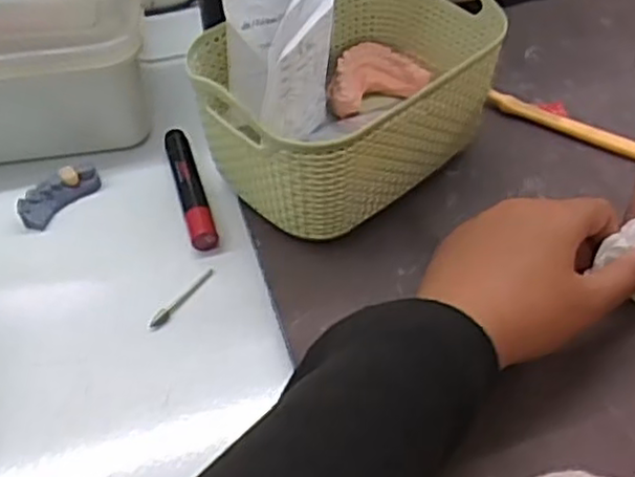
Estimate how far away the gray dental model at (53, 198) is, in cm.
42.1
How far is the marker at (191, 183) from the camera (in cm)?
42.5
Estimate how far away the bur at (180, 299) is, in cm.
38.0
